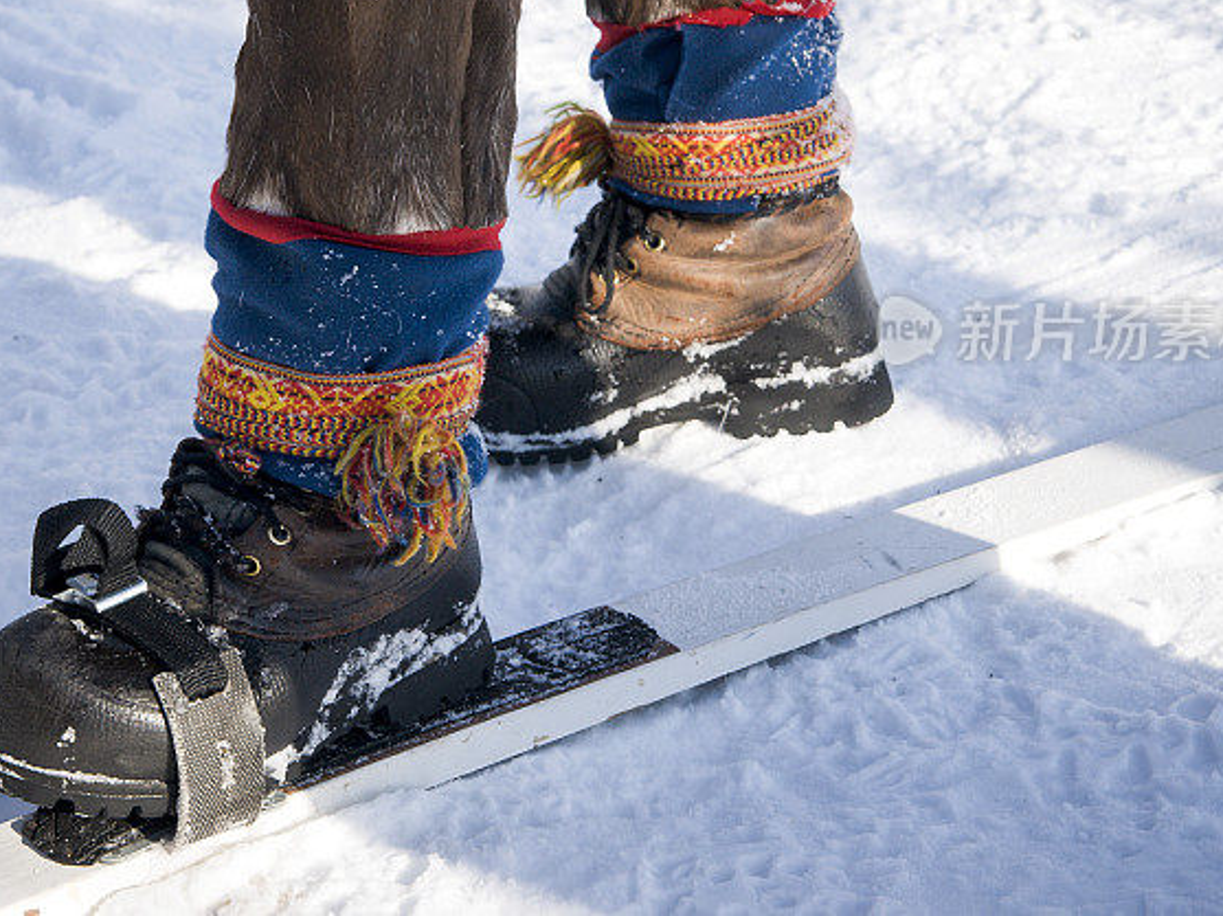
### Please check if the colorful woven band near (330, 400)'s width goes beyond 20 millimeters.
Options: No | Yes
Yes

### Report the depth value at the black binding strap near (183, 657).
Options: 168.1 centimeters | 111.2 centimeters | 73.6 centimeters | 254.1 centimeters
111.2 centimeters

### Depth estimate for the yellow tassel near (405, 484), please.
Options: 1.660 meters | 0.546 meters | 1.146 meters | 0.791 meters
1.146 meters

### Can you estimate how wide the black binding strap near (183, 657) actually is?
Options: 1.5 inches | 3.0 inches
1.5 inches

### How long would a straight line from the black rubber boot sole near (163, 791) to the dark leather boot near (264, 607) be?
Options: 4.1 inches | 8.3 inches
4.1 inches

